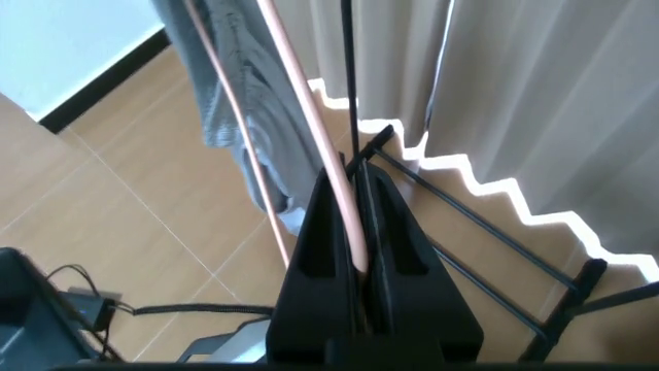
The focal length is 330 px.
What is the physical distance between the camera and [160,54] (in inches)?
62.38

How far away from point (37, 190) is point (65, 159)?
157 millimetres

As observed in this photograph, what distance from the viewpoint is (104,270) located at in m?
1.128

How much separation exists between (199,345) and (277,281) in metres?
0.300

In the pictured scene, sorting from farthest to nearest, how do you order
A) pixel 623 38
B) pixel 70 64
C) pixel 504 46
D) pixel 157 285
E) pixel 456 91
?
pixel 70 64, pixel 157 285, pixel 456 91, pixel 504 46, pixel 623 38

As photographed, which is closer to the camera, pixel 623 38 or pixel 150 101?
pixel 623 38

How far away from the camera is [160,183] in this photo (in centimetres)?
125.4

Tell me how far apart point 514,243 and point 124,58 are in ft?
5.639

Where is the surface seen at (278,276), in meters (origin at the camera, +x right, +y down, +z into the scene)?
(-0.157, 0.276, 1.035)

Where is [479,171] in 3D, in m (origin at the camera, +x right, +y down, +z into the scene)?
(0.449, -0.046, 1.003)

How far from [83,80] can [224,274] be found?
1103 mm

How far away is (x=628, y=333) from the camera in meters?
0.823

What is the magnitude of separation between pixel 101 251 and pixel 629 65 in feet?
4.865

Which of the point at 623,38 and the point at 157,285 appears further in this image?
the point at 157,285

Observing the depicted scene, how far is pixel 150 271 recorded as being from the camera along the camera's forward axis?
1101mm

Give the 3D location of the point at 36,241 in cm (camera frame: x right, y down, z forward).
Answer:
(-108.7, 20.2, 122.7)

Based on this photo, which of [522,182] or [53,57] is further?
[53,57]

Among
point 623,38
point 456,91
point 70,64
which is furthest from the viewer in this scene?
point 70,64

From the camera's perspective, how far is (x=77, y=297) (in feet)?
3.455

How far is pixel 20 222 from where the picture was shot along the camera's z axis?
4.196 ft

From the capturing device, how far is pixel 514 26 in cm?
60.0

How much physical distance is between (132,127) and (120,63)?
13.26 inches

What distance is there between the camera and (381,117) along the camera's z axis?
1.148 m
